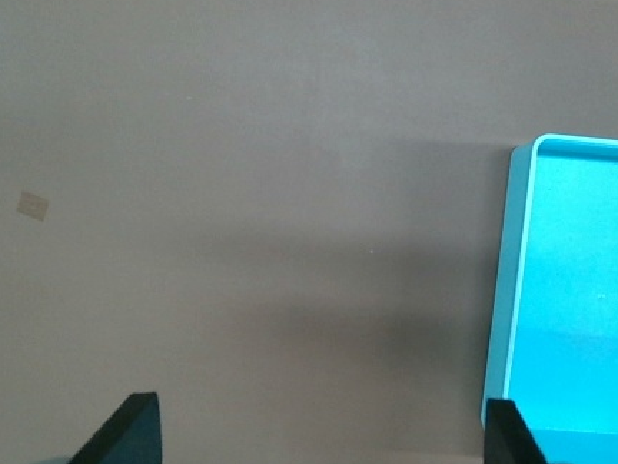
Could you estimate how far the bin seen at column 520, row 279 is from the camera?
471 mm.
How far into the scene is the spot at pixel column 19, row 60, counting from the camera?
583 mm.
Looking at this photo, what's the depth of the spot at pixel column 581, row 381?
573 mm.
